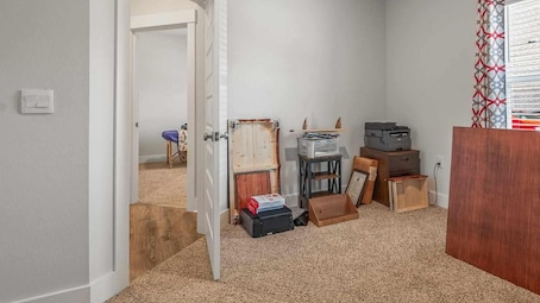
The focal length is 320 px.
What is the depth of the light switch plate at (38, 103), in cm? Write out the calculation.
Opposite edges: (19, 102), (54, 102)
Physical size ≈ 16.5 cm
Size in the image = 54 − 19 = 35 px
Depth = focal length × physical size / size in the image = 320 × 16.5 / 35 = 150.9 cm
